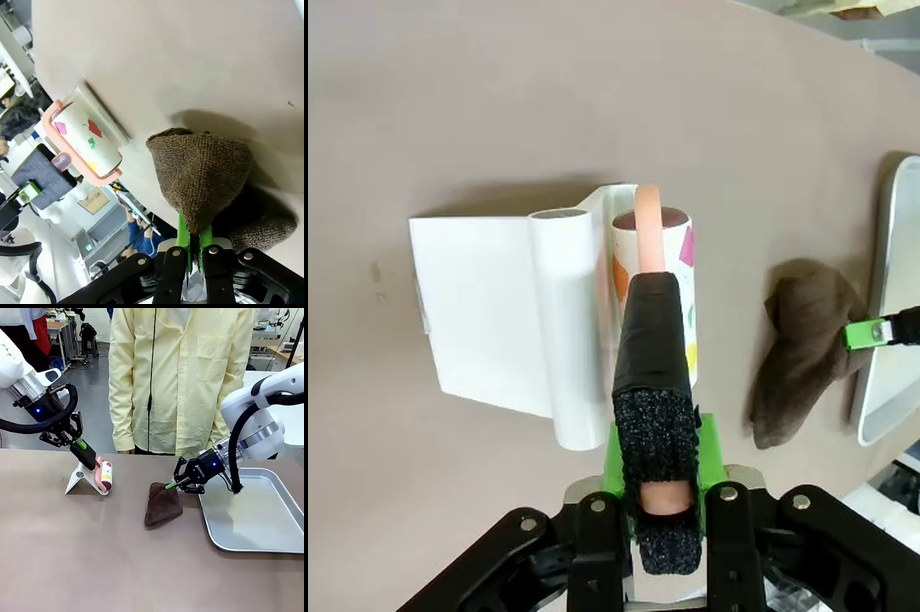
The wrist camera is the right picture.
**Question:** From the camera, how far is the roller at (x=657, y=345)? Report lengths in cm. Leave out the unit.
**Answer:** 12.9

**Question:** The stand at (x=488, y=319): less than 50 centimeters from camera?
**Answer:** yes

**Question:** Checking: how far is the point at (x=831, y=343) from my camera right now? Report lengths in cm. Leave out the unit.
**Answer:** 36.8

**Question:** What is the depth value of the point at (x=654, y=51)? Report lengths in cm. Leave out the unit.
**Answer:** 26.6

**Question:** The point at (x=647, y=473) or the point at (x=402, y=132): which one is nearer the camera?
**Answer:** point at (x=647, y=473)

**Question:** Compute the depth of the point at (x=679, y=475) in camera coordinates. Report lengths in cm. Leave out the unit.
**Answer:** 11.2

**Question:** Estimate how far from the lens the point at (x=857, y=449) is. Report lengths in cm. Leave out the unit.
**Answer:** 57.0

